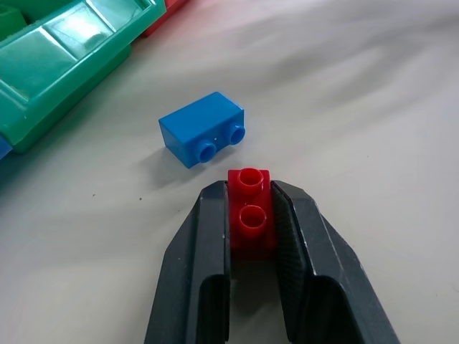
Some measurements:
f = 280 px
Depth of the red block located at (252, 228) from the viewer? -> Approx. 8 centimetres
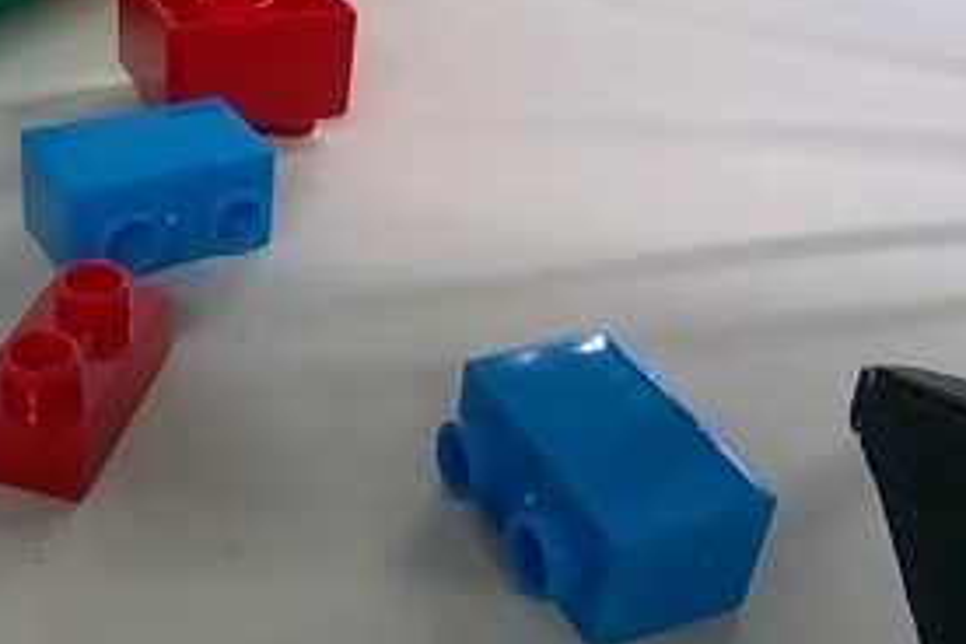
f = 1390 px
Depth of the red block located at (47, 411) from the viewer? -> Approx. 16 centimetres
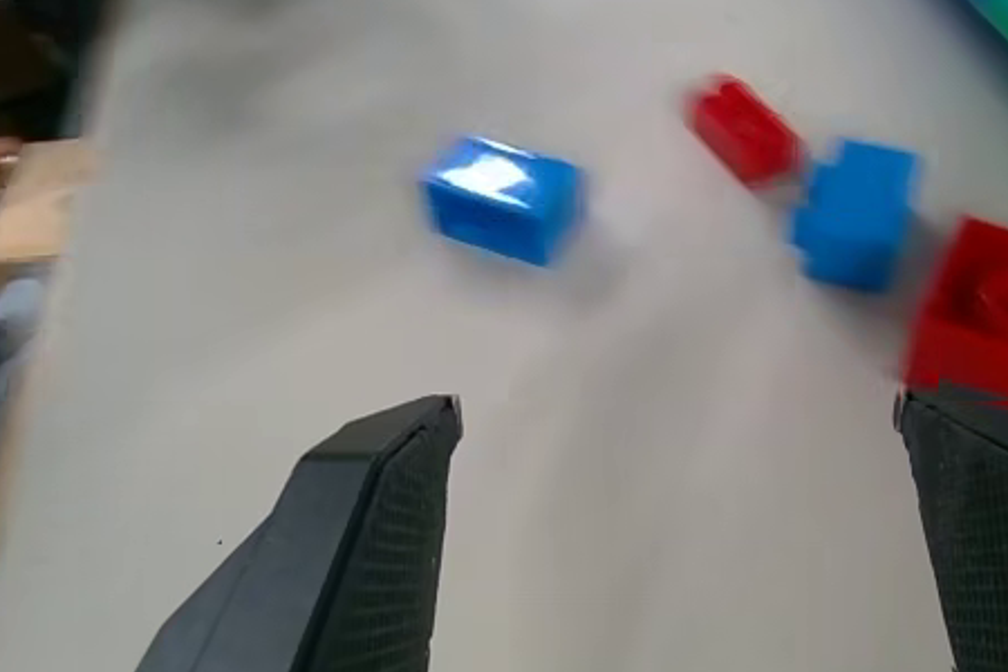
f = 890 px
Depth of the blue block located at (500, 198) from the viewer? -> Approx. 20 centimetres
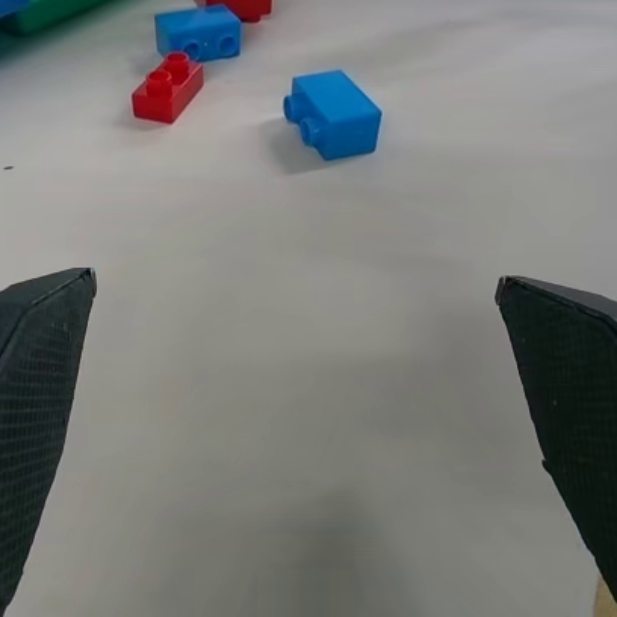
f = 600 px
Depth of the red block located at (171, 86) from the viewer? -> Approx. 22 centimetres
